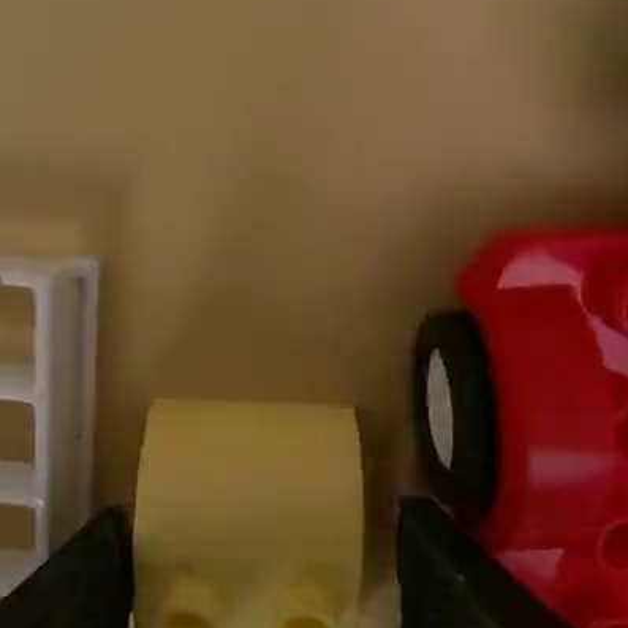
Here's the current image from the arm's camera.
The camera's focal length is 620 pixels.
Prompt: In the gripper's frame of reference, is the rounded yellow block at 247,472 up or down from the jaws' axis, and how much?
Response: up: 17 mm

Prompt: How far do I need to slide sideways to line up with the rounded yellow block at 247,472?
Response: left: 3 mm

